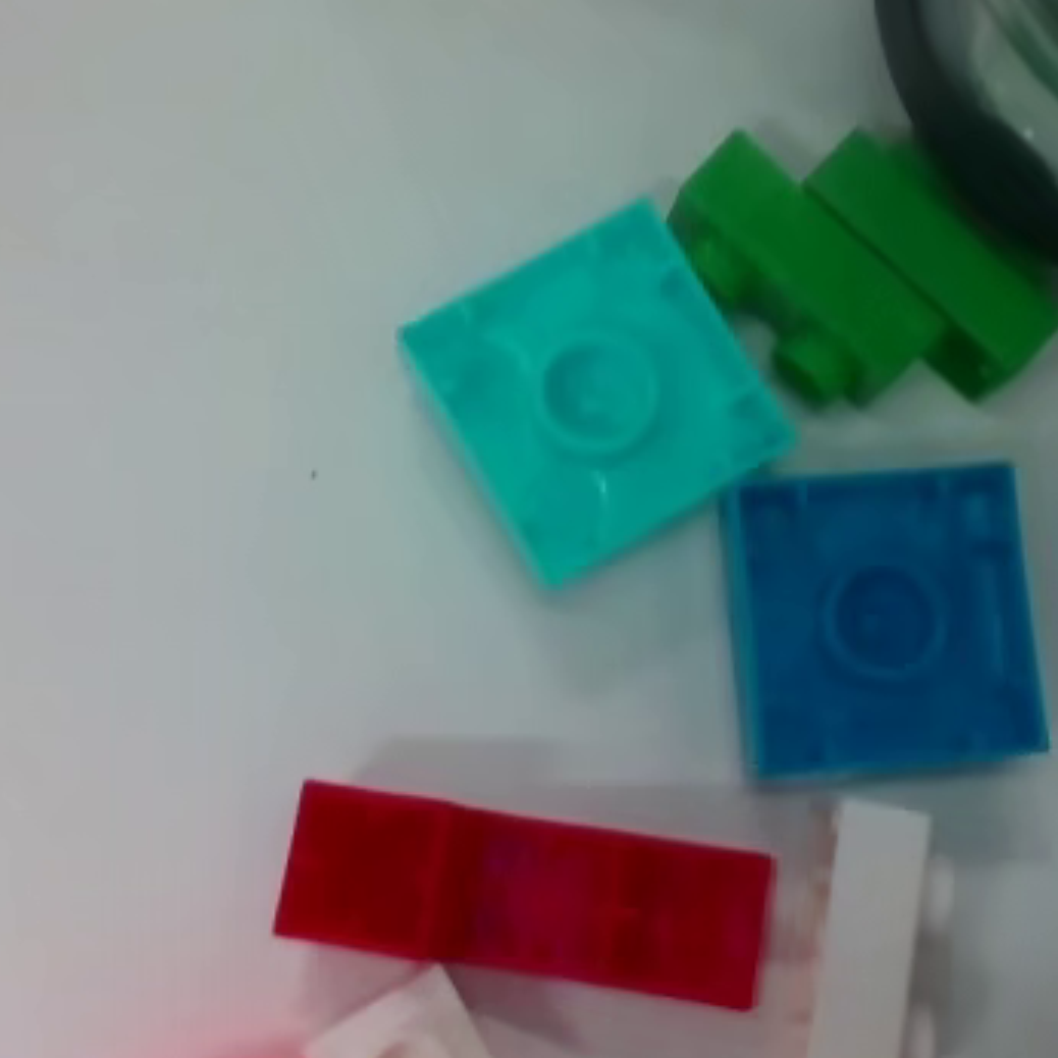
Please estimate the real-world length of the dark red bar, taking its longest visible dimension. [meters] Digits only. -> 0.048
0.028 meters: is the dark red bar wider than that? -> nope
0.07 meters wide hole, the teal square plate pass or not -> yep
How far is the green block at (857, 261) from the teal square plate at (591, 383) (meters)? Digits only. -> 0.032
